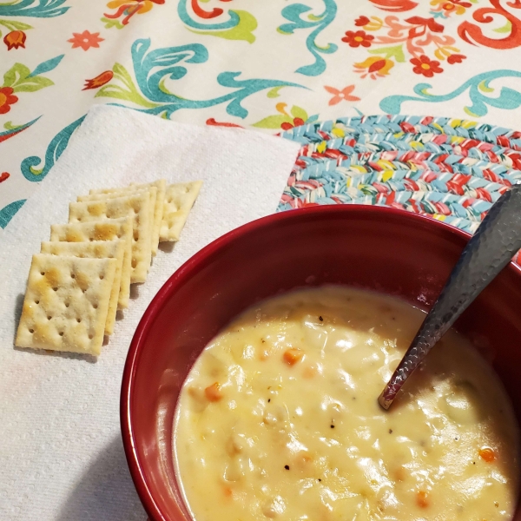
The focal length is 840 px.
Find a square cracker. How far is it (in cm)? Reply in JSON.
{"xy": [66, 304], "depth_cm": 43.7}
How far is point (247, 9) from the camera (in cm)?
58.6
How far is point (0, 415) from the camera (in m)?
0.418
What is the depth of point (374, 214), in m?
0.394
